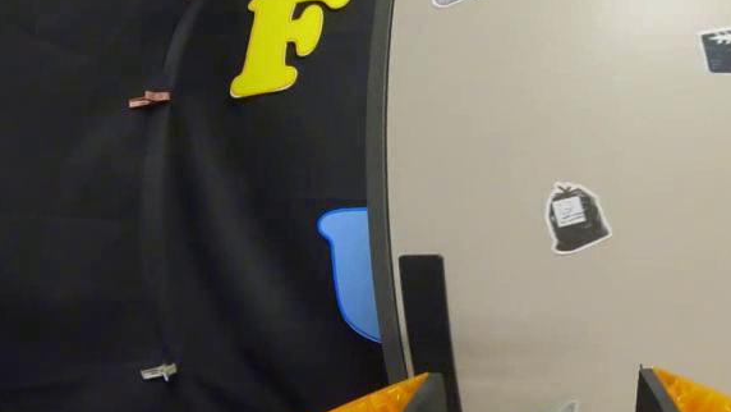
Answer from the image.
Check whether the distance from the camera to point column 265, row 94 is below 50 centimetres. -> no
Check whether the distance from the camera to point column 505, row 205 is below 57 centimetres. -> yes
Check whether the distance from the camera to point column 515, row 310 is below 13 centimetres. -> no
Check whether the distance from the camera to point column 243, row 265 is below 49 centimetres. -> no
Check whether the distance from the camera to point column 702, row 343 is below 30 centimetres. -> yes
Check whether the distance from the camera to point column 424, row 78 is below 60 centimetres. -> yes
